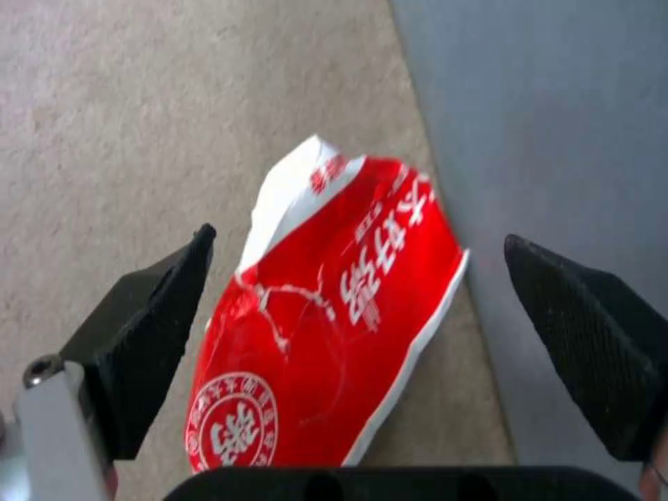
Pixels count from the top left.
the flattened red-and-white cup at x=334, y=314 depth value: 14.7 centimeters
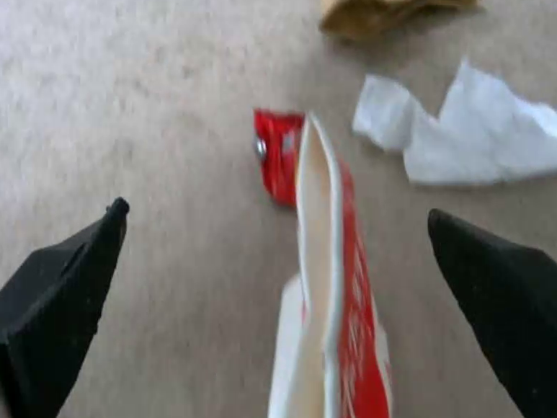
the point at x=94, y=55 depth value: 33.3 centimeters
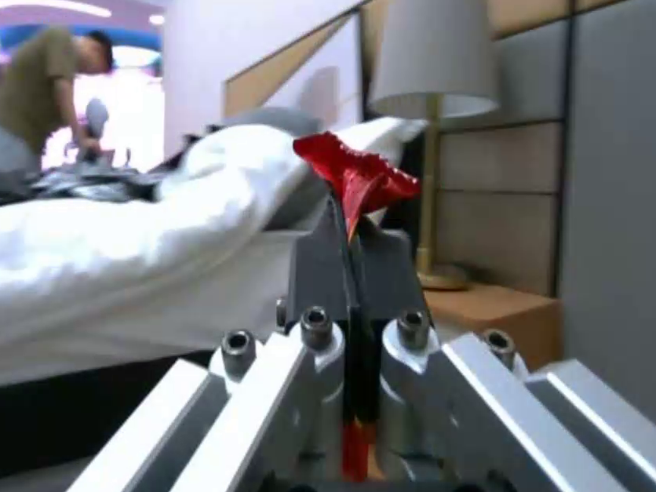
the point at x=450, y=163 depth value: 115.0 centimeters
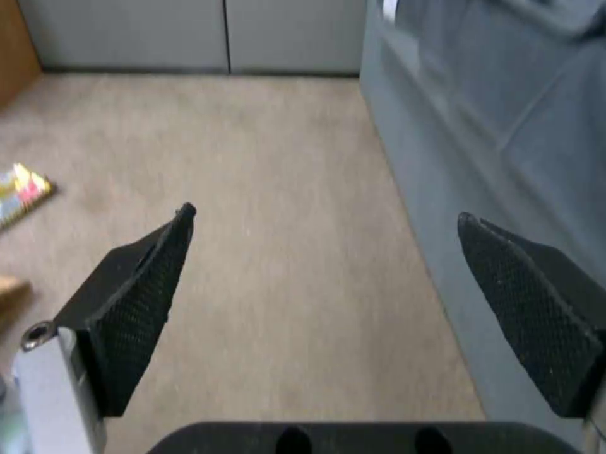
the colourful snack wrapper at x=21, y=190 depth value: 52.1 centimeters
